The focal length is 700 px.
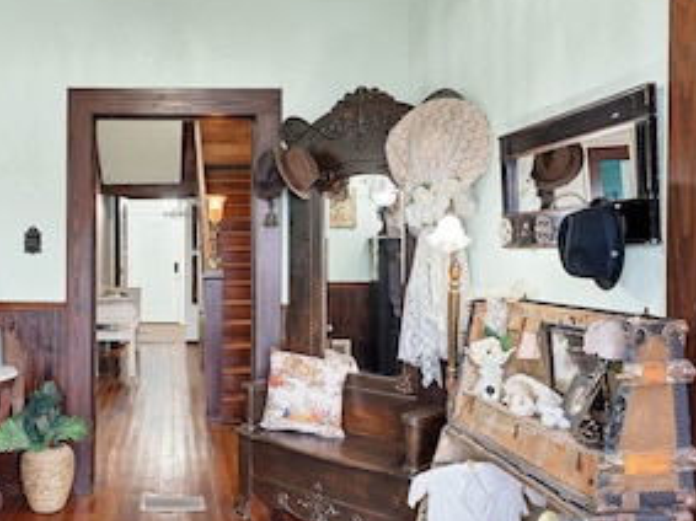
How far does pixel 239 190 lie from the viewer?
668 cm

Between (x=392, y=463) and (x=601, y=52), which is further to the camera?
(x=392, y=463)

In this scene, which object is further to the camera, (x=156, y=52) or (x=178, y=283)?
(x=178, y=283)

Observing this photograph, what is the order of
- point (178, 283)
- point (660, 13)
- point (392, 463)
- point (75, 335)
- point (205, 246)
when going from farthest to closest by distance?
point (178, 283) > point (205, 246) > point (75, 335) > point (392, 463) > point (660, 13)

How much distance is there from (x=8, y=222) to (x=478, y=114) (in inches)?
102

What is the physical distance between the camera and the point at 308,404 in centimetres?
363

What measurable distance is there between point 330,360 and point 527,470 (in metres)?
1.70

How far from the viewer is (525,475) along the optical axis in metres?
2.11

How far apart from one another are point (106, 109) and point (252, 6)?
1.06m

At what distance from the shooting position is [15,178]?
3808mm

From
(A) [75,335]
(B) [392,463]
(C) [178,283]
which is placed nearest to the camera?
(B) [392,463]

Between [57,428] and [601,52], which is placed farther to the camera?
[57,428]

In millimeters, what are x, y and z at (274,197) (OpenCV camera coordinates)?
(-463, -377, 4232)

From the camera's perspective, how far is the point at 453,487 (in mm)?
2667

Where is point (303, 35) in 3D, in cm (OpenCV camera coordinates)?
(-29, -134, 427)

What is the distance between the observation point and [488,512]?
2655 millimetres

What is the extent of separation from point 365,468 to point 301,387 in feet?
2.01

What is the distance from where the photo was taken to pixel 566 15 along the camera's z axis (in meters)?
2.71

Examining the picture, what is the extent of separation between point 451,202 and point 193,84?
1687 millimetres

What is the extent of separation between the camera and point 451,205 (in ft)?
11.3

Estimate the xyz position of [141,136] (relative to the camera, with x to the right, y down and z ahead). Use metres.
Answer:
(-2.36, -1.43, 7.73)

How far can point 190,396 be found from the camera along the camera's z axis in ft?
22.0

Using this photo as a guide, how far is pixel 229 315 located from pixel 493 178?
10.8 ft
